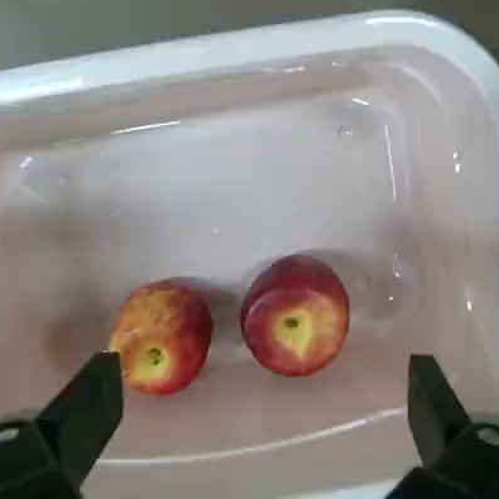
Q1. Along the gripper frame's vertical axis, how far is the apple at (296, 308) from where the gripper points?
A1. 34mm down

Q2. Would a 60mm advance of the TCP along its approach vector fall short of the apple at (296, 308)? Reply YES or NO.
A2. YES

